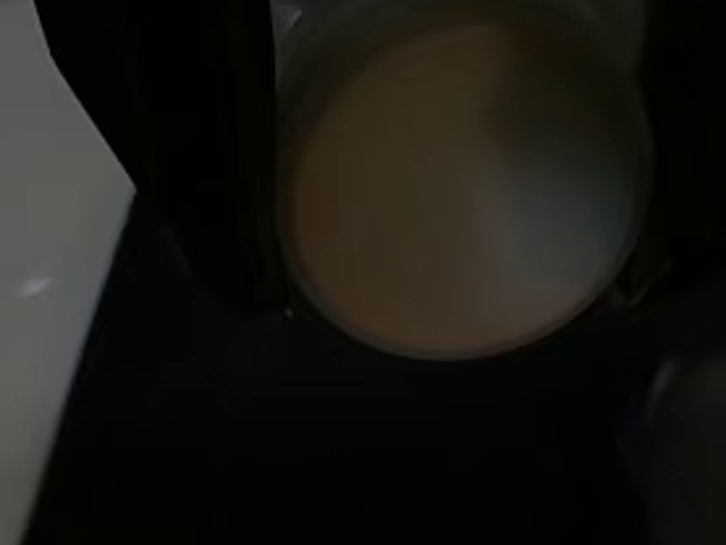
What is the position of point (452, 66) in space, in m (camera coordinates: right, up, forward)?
(0.007, 0.016, 0.084)

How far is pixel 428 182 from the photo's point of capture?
0.087 meters

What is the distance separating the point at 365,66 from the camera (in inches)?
3.27

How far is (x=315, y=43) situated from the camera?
0.084m

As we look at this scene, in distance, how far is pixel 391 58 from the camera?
0.083 meters

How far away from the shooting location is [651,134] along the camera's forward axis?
0.092 metres

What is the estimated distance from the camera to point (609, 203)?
90 mm

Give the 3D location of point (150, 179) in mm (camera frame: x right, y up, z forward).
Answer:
(-17, 7, 83)

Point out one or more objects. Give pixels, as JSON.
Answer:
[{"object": "clear bottle", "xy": [457, 169]}]

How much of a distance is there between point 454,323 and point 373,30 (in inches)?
1.09

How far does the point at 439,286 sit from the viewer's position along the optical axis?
93 mm

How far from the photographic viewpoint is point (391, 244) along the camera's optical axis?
9.0cm
